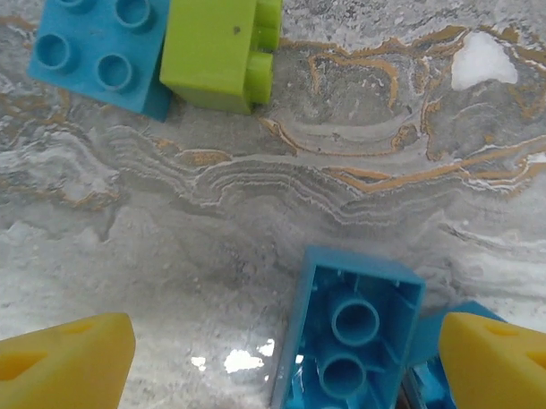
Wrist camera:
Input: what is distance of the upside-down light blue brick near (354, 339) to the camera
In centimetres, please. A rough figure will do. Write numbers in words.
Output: Ten centimetres.
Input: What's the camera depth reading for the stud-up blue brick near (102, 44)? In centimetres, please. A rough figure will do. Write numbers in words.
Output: Nine centimetres.
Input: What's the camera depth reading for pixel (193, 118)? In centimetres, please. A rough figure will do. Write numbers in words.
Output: Eleven centimetres.
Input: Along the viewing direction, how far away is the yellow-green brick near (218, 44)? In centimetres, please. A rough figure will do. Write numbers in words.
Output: Eight centimetres.
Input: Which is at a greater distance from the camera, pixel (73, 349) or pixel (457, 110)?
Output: Pixel (457, 110).
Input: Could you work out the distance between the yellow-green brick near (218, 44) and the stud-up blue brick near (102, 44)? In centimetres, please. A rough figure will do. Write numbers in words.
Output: Three centimetres.
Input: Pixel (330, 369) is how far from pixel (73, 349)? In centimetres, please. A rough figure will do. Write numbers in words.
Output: Seven centimetres.
